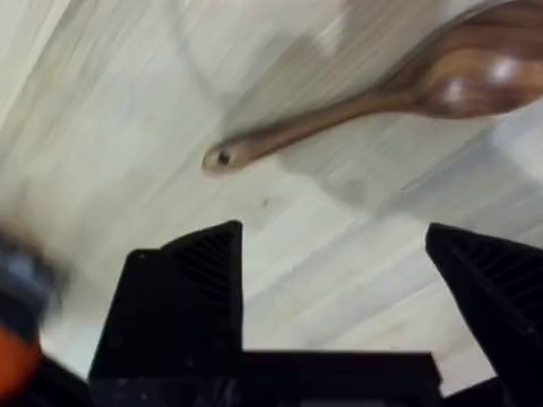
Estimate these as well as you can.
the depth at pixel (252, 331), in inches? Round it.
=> 17 inches
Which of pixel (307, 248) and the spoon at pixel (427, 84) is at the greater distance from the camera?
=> Pixel (307, 248)
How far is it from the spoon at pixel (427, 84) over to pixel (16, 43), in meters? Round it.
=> 0.31 meters
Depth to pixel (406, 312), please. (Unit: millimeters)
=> 390 millimeters
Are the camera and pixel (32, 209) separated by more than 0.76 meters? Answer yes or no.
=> No
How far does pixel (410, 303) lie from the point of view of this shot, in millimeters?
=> 385 millimeters
